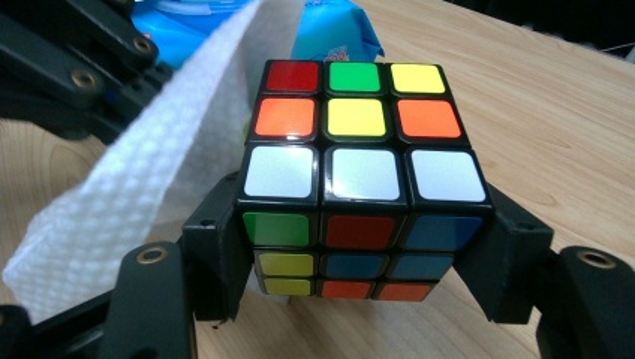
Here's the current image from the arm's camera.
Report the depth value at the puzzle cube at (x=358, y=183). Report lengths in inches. 2.8 in
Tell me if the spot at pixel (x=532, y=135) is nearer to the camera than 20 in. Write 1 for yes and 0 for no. 1
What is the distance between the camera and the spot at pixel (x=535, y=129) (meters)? 0.250 m
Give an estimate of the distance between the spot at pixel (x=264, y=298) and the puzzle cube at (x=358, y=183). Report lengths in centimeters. 10.5 cm
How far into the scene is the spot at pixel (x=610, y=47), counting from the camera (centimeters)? 155.4 cm
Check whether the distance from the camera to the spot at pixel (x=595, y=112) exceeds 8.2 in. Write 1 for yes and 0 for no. 1
